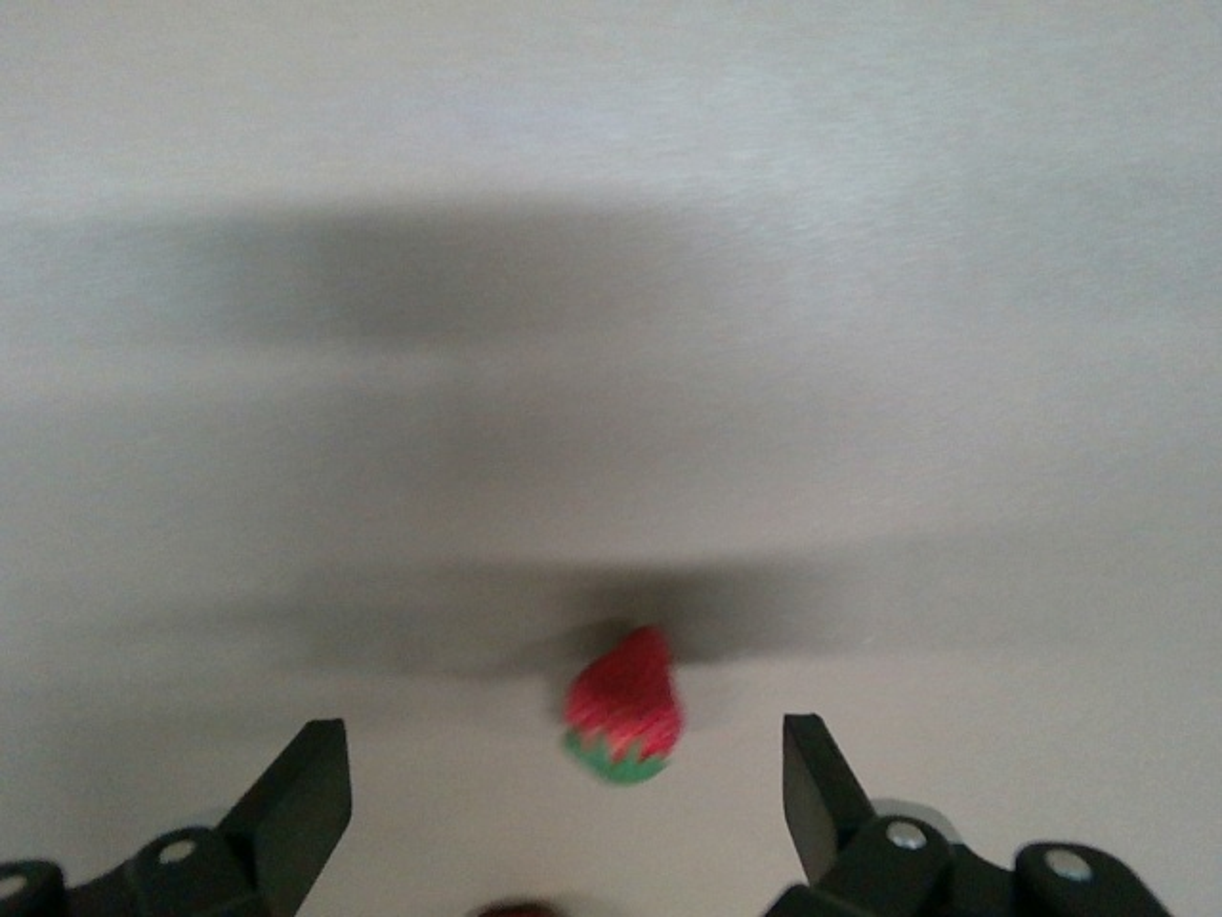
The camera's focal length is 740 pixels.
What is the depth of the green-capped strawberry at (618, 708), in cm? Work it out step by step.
Physical size ≈ 3.2 cm
Edge pixels: (607, 654), (635, 781)
Size in the image = √((635 − 607)² + (781 − 654)²) = 130 px
Distance = focal length × physical size ÷ size in the image = 740 × 3.2 ÷ 130 = 18.2 cm
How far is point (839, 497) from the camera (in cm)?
18.9
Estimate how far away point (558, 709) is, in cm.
21.0
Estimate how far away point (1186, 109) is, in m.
0.16
